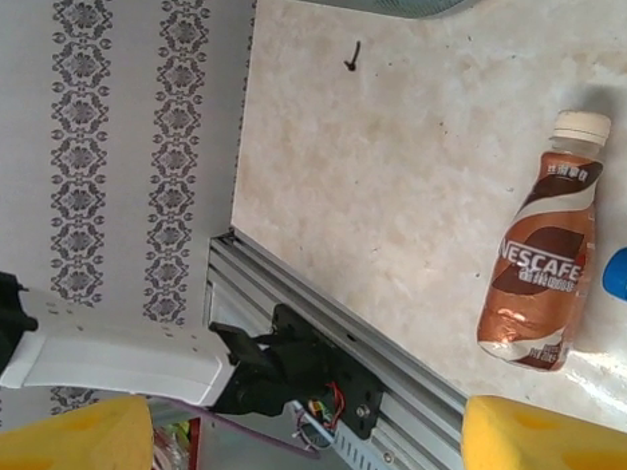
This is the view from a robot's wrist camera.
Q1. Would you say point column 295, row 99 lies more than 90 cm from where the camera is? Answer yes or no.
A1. no

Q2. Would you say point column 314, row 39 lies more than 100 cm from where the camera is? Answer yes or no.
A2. no

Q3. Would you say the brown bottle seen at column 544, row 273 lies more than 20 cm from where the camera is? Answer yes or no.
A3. yes

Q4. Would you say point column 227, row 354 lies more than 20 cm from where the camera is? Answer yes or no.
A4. yes

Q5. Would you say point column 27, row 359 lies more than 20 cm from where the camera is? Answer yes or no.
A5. yes

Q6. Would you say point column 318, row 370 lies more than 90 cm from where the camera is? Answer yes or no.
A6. no

